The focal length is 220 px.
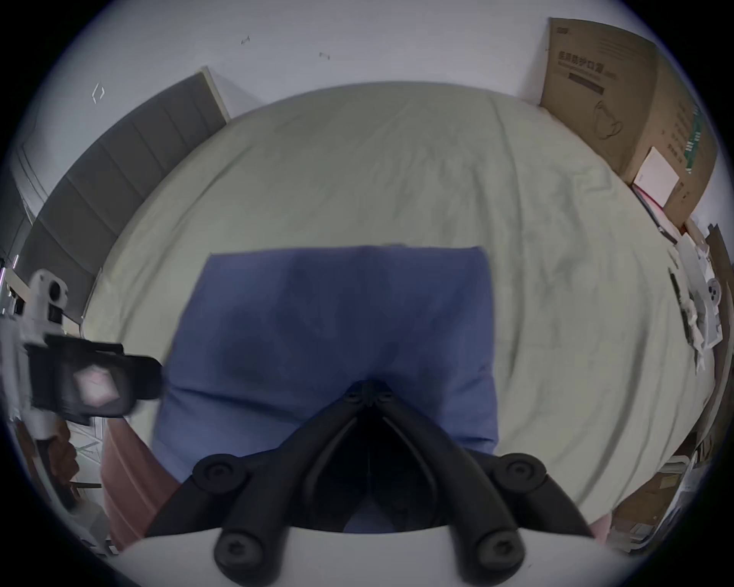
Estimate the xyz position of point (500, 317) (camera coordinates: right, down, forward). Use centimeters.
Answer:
(10.1, 1.8, 14.4)

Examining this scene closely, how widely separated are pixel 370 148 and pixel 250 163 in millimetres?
227

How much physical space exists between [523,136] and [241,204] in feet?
1.775

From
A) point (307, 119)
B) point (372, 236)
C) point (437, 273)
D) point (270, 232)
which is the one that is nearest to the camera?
point (437, 273)

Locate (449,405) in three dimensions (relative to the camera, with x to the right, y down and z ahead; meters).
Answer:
(0.055, 0.074, 0.125)

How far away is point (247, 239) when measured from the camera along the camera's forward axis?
0.215 meters

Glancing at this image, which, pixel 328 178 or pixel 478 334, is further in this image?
pixel 328 178

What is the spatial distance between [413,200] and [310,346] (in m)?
0.173

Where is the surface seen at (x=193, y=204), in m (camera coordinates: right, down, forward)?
(-0.315, -0.163, 0.290)

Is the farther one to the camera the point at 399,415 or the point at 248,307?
the point at 248,307

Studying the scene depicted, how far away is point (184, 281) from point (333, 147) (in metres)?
0.291

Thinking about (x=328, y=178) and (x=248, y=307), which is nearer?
(x=248, y=307)

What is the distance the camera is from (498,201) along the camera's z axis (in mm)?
200

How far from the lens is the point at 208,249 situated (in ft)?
0.723

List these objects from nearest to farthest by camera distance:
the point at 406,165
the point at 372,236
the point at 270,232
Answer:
1. the point at 372,236
2. the point at 270,232
3. the point at 406,165

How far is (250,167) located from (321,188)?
192mm

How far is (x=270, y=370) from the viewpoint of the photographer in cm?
15.6

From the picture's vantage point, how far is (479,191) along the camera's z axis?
210 millimetres

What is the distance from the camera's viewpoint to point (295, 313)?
17.7 cm

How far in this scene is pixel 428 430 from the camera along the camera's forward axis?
64mm

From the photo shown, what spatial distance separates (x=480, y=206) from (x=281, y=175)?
0.267 metres

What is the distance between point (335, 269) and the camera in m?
0.188

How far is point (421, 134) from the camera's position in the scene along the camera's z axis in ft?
0.951
